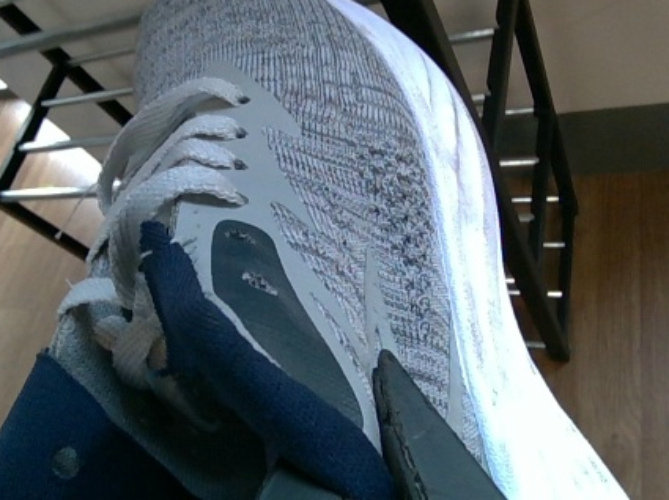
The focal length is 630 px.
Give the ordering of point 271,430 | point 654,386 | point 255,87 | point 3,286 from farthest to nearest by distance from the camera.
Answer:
point 3,286 → point 654,386 → point 255,87 → point 271,430

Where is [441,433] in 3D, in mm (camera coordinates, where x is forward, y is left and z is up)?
(76, -13, -22)

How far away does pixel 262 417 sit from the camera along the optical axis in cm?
7.0

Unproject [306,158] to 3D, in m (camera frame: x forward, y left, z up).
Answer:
(0.131, 0.006, 0.019)

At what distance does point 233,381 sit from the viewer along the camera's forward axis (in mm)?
71

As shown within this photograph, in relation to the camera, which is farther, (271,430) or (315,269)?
(315,269)

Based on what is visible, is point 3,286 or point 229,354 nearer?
point 229,354

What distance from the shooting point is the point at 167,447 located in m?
0.098

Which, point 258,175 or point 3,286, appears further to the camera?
point 3,286

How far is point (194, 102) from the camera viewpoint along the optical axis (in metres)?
0.144

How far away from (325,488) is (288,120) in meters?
0.090

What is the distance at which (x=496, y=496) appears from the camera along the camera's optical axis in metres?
0.068

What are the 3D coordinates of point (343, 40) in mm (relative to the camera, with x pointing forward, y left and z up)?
(157, -2, 53)

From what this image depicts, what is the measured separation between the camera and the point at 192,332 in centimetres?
7.3

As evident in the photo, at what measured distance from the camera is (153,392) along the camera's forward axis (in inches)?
3.80

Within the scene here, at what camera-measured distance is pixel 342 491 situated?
6.6 centimetres

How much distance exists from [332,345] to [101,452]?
43 millimetres

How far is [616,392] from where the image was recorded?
62.2 cm

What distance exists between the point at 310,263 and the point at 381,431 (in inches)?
1.40

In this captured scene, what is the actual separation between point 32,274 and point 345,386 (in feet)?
3.692

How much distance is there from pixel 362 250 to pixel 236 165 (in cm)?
2.9

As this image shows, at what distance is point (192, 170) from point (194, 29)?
86 mm

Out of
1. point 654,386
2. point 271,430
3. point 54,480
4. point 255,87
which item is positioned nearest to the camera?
point 271,430
